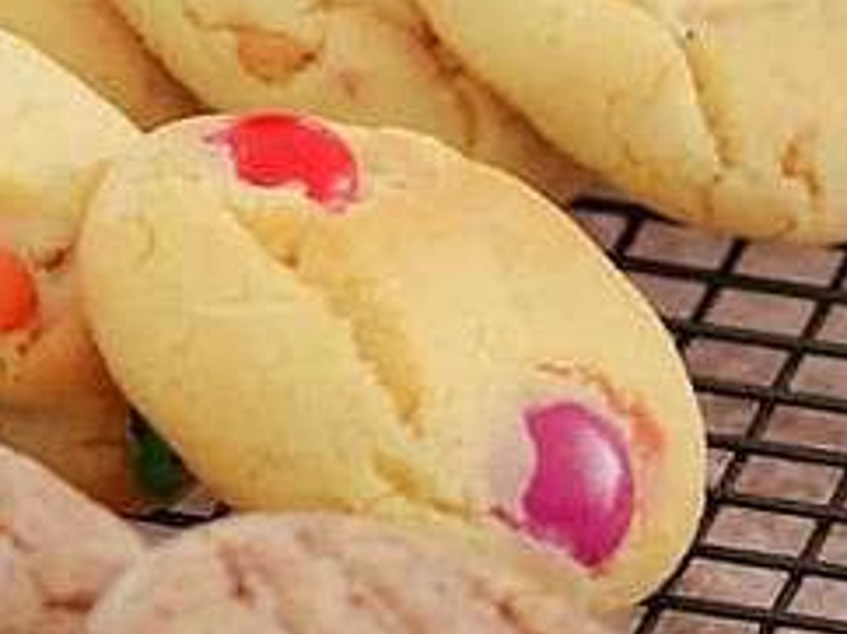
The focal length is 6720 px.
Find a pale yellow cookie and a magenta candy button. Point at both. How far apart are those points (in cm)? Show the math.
Pale yellow cookie: pixel (393, 345), depth ~ 52.2 cm
Magenta candy button: pixel (575, 481), depth ~ 52.0 cm
Offset across the image ~ 1.7 cm
Depth offset = 52.2 - 52.0 = 0.2 cm
Straight-line distance = sqrt(offset across the image**2 + depth offset**2) = sqrt(1.7**2 + 0.2**2) = 1.7 cm
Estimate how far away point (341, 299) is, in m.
0.524
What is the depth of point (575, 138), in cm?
57.8
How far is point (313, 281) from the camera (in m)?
0.524
